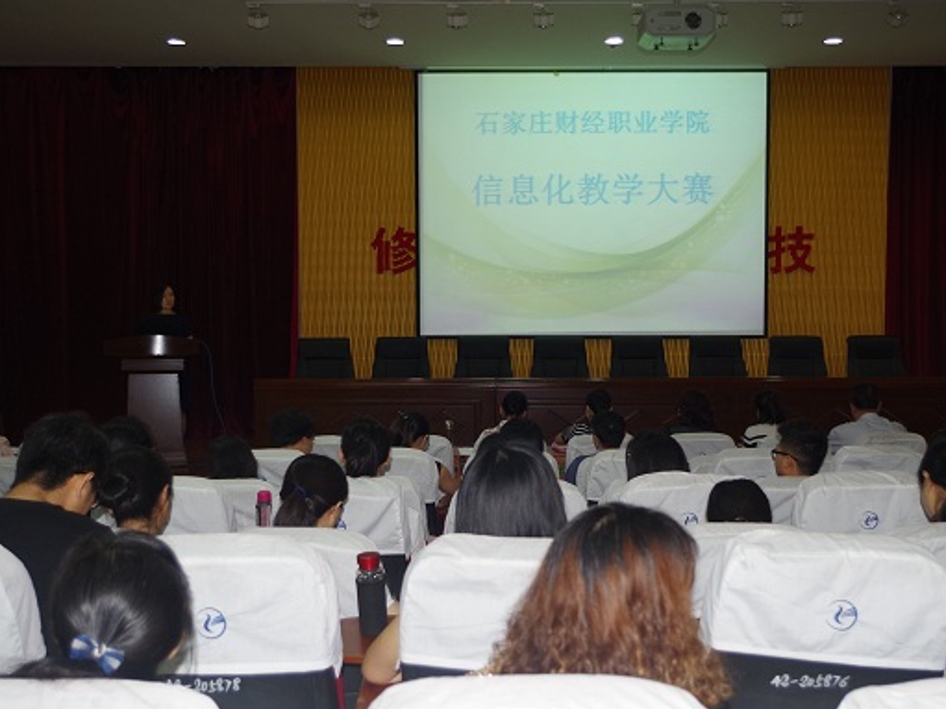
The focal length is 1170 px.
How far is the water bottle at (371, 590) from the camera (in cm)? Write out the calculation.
Edge pixels: (368, 551), (375, 637)
Real span ≈ 19.7 cm
Span in the image = √((375 - 368)² + (637 - 551)²) = 86 px
Distance from the camera = focal length × real span / span in the image = 1170 × 19.7 / 86 = 268.0 cm
